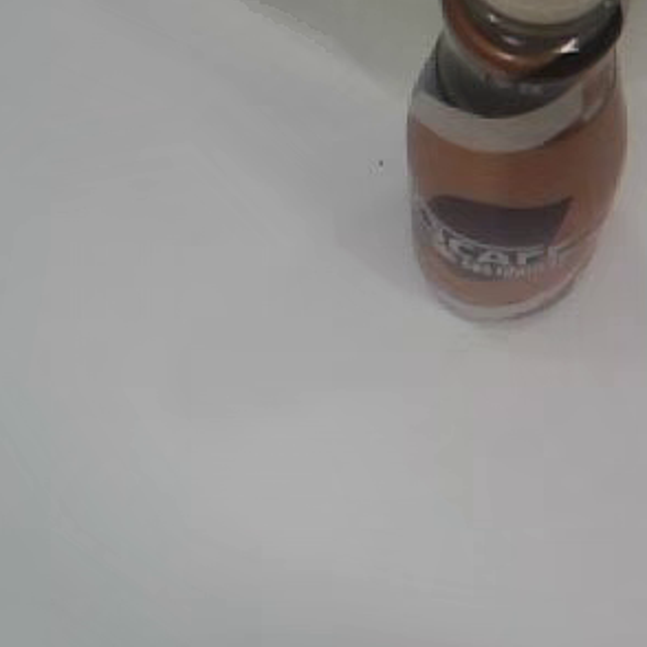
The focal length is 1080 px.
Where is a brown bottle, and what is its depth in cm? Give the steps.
Position in the image: (513, 152)
Edge pixels: (408, 141), (625, 143)
Size in pixels = √((625 − 408)² + (143 − 141)²) = 217 px
Physical size ≈ 5.3 cm
Distance = focal length × physical size ÷ size in pixels = 1080 × 5.3 ÷ 217 = 26.4 cm
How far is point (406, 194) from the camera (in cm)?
35.3
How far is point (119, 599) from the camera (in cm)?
32.9
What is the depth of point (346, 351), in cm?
34.4
